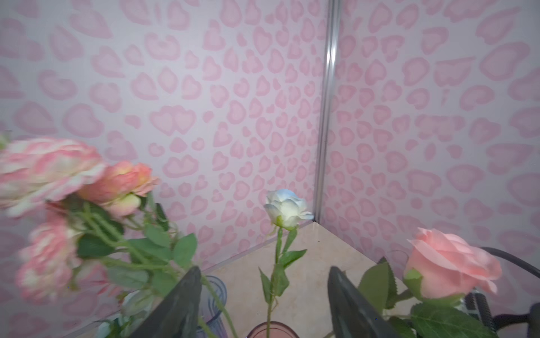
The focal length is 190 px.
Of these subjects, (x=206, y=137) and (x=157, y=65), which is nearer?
(x=157, y=65)

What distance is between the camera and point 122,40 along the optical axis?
1.453 feet

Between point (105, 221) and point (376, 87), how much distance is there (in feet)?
2.52

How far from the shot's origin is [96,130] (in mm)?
454

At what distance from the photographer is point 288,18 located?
63.6 centimetres

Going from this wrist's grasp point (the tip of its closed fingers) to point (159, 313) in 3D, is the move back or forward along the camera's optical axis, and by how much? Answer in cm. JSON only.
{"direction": "back", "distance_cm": 3.1}

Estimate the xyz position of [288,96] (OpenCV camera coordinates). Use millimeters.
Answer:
(90, -255, 713)

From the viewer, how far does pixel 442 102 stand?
512 millimetres

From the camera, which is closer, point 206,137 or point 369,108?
point 206,137

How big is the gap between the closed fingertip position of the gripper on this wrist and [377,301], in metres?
0.16

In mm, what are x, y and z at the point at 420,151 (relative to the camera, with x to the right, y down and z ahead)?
(476, -49, 572)

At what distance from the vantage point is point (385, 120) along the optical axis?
637 millimetres

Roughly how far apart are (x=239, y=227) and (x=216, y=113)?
1.360ft

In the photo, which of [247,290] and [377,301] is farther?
[247,290]

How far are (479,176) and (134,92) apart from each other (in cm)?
89.9

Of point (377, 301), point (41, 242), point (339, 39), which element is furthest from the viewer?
point (339, 39)

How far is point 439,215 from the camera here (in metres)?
0.56

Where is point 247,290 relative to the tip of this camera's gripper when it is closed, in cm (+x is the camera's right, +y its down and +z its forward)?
(-5.4, 31.6, 51.3)

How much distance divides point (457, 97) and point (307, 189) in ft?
1.89

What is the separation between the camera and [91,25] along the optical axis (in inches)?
16.13

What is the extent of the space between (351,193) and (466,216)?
0.34 meters

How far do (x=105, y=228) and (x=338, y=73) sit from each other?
32.45 inches

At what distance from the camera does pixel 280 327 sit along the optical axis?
12.22 inches

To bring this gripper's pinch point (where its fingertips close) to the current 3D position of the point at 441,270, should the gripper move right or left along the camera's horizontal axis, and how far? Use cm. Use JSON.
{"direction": "right", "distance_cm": 15.4}

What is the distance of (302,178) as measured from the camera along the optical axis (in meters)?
0.87

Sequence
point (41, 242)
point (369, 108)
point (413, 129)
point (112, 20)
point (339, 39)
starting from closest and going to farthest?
1. point (41, 242)
2. point (112, 20)
3. point (413, 129)
4. point (369, 108)
5. point (339, 39)

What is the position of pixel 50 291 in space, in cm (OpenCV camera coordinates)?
(-17.3, 9.4, 15.2)
